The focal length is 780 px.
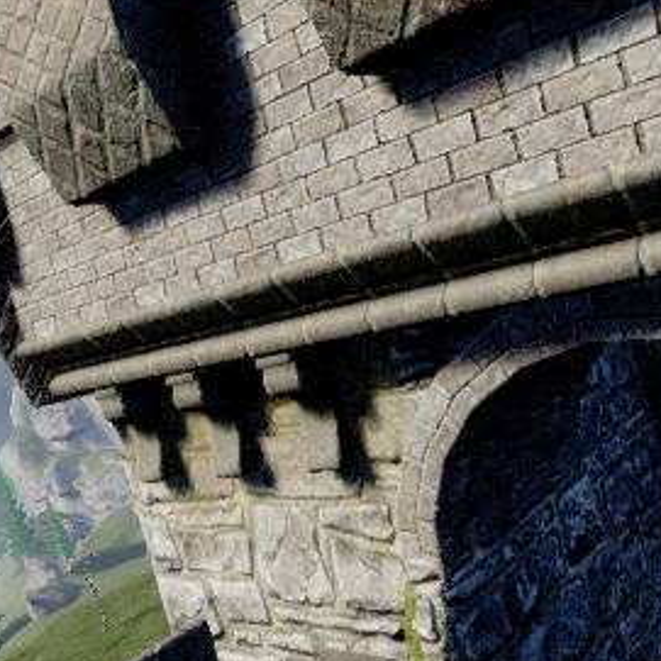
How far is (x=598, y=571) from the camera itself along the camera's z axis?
6302 mm

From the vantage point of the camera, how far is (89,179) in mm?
5214

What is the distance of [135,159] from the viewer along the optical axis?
487 cm

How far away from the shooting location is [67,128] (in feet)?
16.5

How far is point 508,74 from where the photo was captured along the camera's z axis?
11.3ft

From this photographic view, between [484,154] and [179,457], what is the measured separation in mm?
4008

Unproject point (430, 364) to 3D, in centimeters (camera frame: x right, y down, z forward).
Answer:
(62, 20, 467)

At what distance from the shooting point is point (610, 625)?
6.31 metres

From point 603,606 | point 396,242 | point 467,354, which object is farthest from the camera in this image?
point 603,606

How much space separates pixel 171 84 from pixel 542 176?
2.29 meters

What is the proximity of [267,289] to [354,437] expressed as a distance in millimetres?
1205

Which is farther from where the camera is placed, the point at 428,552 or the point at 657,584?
the point at 657,584

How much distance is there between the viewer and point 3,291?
6.84m

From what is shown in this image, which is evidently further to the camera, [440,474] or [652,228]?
[440,474]

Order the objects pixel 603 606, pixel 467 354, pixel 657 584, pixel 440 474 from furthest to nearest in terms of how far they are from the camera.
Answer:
pixel 657 584 → pixel 603 606 → pixel 440 474 → pixel 467 354

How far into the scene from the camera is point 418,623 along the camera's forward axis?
4.92m

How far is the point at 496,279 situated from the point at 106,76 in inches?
99.9

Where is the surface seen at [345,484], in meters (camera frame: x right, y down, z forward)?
(0.12, 1.04, 5.36)

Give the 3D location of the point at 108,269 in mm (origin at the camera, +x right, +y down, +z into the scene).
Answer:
(-1566, -446, 5826)

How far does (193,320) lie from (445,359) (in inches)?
69.6

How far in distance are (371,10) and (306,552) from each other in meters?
3.84

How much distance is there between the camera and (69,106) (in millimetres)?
4918

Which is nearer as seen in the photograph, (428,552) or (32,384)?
(428,552)
